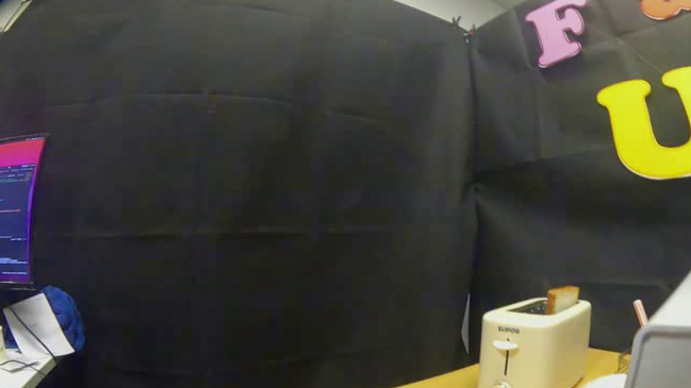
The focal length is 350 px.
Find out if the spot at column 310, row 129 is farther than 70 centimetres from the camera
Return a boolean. True
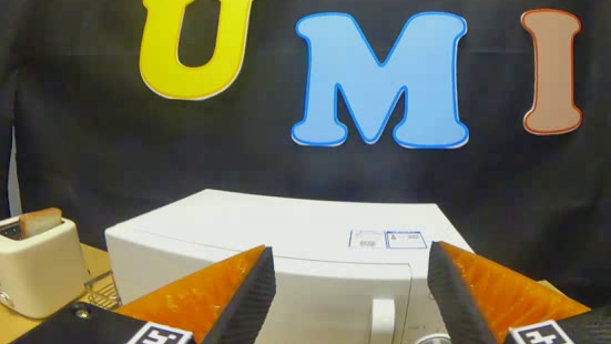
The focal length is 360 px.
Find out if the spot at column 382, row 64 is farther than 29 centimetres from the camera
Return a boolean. True
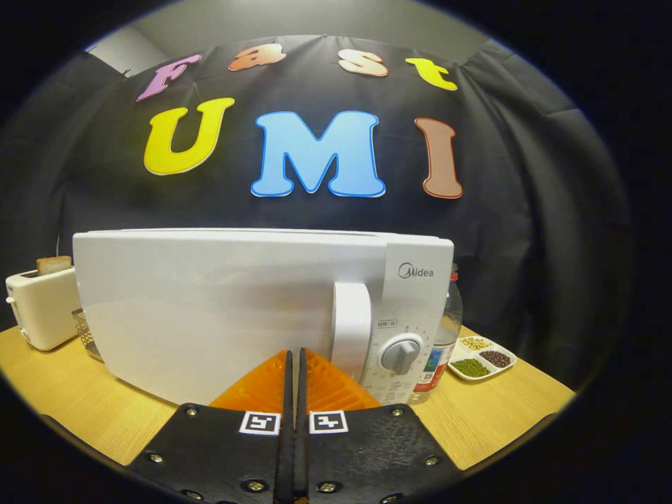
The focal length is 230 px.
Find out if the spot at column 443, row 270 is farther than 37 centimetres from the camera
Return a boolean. False
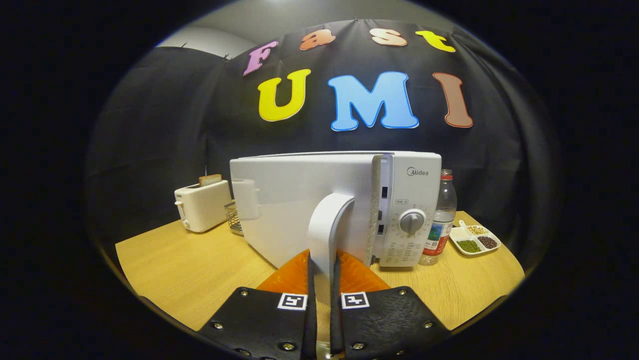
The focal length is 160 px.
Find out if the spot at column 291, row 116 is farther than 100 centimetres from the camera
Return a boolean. False
